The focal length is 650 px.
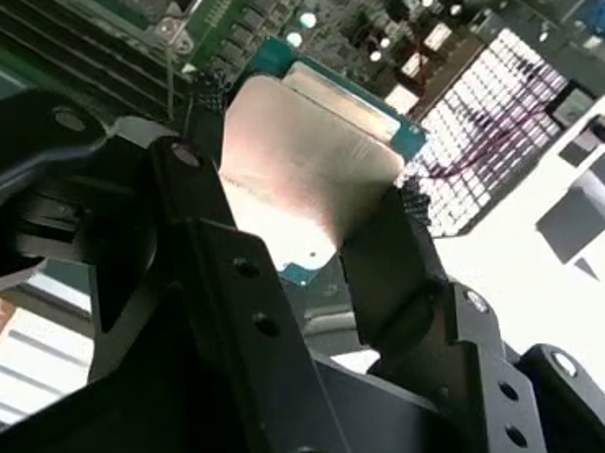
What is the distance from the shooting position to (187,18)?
326mm

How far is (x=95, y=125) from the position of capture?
4.16 inches

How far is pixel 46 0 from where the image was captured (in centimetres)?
31.6

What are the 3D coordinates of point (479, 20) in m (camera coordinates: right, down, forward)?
(0.086, -0.100, 0.320)

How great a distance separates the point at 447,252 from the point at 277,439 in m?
0.192

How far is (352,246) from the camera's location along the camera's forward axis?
0.155 m

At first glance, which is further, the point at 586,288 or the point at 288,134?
the point at 586,288

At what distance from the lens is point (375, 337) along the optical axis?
0.439 ft

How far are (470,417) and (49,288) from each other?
7.33 inches

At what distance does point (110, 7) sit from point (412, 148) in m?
0.234

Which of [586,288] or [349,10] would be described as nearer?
[349,10]

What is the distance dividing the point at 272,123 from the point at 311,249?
3.5 cm

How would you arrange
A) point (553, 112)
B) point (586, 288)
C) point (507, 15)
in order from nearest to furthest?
point (553, 112), point (507, 15), point (586, 288)

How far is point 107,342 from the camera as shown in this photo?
0.098m

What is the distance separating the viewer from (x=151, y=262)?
9.8 cm

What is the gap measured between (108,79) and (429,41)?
16.9cm

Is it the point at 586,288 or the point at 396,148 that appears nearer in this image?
the point at 396,148

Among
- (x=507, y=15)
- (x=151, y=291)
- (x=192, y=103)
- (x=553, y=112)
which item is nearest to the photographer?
(x=151, y=291)

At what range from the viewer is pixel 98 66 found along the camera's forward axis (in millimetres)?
337

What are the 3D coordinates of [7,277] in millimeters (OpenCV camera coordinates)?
(-46, 8, 98)

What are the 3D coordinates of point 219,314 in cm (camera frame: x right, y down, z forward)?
(-1.0, 1.0, 7.7)

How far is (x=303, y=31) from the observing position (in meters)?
0.339

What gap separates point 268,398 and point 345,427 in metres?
0.016
